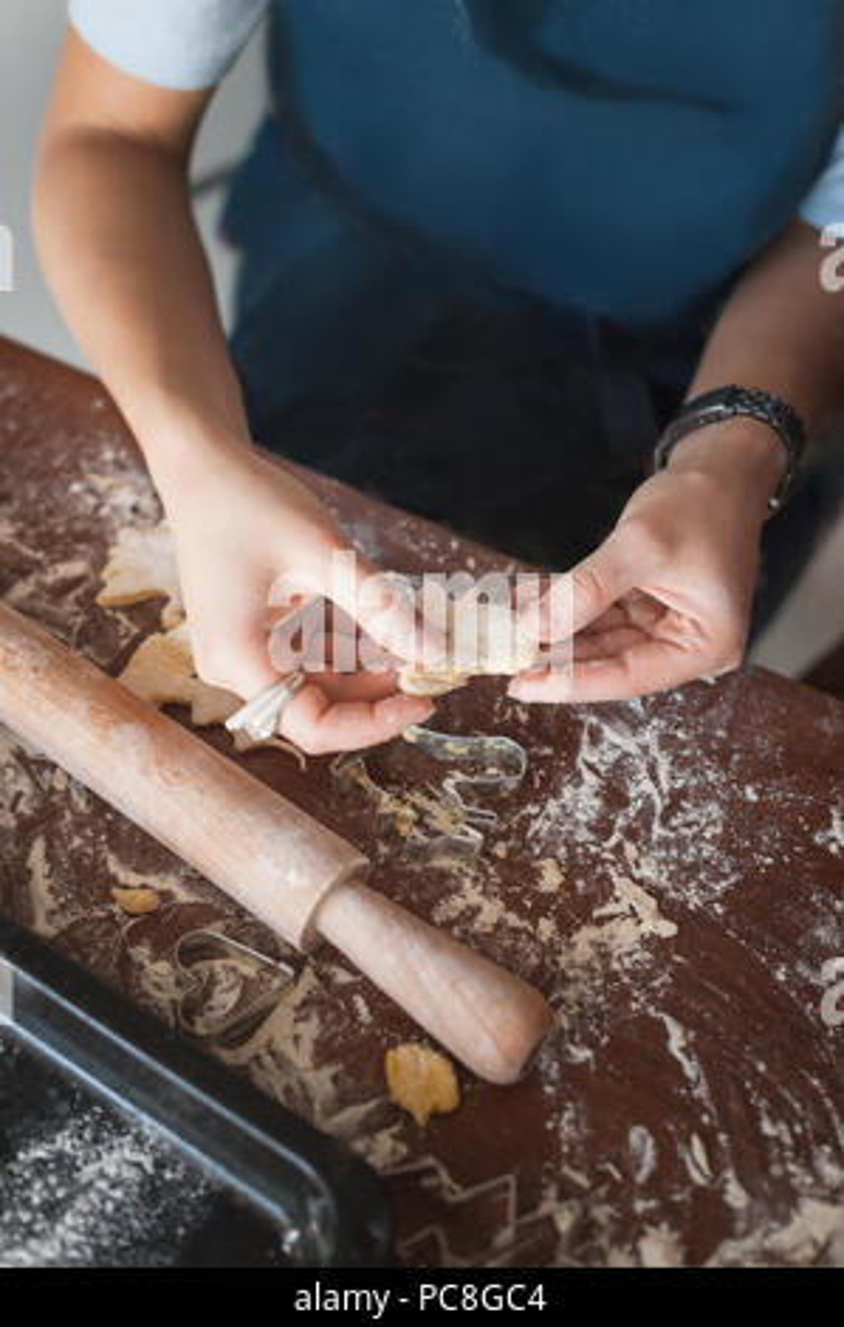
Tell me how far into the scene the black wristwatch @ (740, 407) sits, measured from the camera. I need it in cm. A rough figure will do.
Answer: ~66cm
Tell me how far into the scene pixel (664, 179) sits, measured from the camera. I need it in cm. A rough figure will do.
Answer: ~72cm
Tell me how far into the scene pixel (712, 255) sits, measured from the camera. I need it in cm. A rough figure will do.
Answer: ~74cm
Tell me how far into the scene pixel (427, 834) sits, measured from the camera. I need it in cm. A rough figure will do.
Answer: ~59cm
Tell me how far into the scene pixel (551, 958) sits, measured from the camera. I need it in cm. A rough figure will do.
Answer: ~56cm
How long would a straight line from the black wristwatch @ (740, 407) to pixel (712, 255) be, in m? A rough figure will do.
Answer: ~0.12m
